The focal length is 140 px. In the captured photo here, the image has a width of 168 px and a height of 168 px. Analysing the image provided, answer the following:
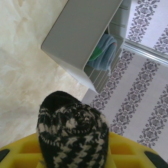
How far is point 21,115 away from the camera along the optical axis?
0.26m

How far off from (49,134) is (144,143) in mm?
679

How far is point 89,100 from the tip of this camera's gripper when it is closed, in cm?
61.8

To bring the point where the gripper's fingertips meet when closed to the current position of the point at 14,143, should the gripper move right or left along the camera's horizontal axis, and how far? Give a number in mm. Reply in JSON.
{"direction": "left", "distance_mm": 30}

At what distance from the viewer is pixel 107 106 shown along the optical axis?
69.1 cm

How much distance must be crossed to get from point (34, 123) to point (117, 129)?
1.469 ft

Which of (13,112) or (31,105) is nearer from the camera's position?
(13,112)

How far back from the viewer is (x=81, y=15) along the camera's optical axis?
0.669 ft

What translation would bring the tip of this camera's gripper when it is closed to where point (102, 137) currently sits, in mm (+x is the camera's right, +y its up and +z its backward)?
(13, 12, 34)

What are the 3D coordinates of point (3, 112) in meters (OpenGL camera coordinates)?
(-0.126, -0.045, -0.206)

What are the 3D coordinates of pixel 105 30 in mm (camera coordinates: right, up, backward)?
(33, 82, -213)

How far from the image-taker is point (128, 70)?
2.389 ft

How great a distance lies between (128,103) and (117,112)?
0.07 meters

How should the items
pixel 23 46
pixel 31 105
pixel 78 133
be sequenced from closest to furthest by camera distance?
pixel 78 133 → pixel 23 46 → pixel 31 105

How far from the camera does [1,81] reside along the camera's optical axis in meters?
0.17

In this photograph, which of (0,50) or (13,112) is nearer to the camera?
(0,50)

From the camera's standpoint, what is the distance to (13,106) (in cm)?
22.2

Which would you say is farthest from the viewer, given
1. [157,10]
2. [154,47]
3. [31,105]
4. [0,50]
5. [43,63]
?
[154,47]

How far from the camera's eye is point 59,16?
0.21 m

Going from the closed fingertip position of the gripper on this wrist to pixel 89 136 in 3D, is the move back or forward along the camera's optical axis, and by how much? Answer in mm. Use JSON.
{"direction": "back", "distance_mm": 35}

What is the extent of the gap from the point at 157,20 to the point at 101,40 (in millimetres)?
466

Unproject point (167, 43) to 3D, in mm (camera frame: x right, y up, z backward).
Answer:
(367, 177, -624)

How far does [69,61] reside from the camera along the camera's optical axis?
0.20m

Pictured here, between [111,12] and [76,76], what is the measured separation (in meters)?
0.17

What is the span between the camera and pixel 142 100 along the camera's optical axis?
26.72 inches

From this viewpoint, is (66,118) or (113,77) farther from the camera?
(113,77)

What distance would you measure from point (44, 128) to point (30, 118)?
0.848 feet
